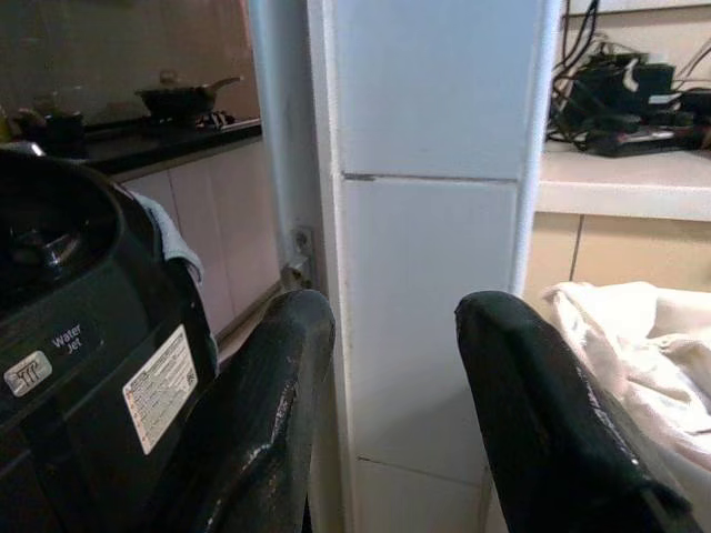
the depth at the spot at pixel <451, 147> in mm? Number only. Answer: 287
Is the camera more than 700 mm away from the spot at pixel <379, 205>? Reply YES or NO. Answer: NO
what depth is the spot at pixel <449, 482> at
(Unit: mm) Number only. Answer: 430
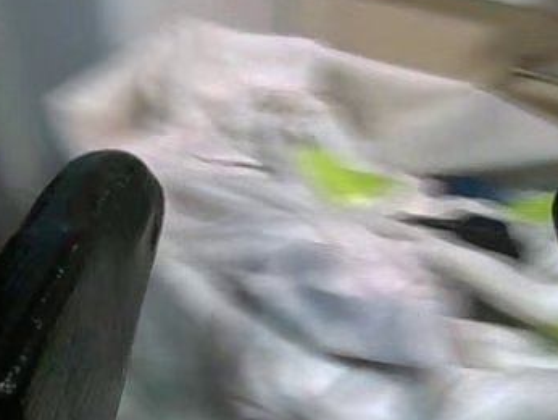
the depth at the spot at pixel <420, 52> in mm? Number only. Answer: 573
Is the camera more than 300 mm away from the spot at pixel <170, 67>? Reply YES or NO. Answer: YES
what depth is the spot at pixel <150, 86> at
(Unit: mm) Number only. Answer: 429
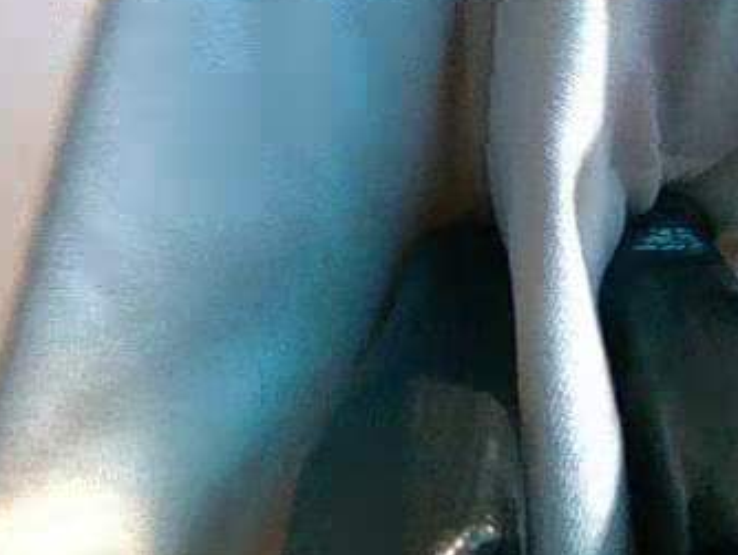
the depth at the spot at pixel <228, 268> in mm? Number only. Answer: 78
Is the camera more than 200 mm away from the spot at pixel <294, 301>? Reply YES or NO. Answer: NO
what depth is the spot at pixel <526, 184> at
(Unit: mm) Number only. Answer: 65
